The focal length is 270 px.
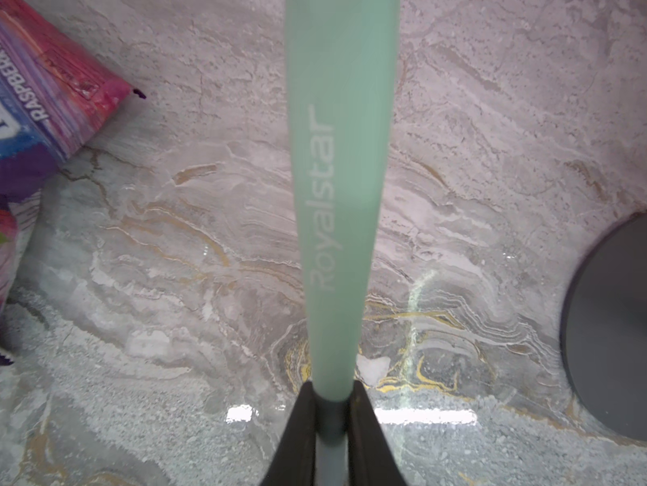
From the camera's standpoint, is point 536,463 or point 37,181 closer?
point 37,181

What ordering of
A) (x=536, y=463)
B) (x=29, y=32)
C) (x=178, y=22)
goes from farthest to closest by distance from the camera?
(x=536, y=463) > (x=178, y=22) > (x=29, y=32)

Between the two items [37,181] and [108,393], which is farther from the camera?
[108,393]

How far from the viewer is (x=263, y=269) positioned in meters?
0.157

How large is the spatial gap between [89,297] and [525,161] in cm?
25.9

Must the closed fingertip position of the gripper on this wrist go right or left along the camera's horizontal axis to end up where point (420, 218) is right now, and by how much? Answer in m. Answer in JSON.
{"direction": "right", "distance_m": 0.053}

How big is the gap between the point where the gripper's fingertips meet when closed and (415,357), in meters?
0.087

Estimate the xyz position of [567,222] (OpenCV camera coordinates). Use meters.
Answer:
(0.149, -0.012, 0.160)

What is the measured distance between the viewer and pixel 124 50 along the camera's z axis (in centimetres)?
14.4

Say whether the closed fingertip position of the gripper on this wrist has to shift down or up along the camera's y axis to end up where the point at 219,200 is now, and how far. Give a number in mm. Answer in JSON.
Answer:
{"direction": "up", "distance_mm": 71}

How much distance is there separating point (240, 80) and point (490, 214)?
0.159 m

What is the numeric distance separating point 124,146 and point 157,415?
14.3 cm

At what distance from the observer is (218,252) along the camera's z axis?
0.155 meters

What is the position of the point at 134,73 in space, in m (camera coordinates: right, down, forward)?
(-0.099, -0.083, 0.145)

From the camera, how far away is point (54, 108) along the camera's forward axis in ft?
0.379

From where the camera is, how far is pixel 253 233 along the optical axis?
0.155 metres

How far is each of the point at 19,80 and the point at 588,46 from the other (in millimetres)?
282

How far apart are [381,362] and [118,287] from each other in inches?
6.09

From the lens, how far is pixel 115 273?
6.08 inches

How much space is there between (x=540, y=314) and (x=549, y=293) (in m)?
0.013

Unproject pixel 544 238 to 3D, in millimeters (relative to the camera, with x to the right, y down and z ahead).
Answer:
(134, -3, 160)

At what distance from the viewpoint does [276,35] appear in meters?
0.146

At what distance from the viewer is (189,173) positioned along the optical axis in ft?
0.495

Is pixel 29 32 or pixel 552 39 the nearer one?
pixel 29 32

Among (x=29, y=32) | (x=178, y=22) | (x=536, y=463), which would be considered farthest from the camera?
(x=536, y=463)

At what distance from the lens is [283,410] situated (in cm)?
16.4

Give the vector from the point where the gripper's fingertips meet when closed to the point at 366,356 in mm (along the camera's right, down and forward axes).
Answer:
(22, 14, 67)
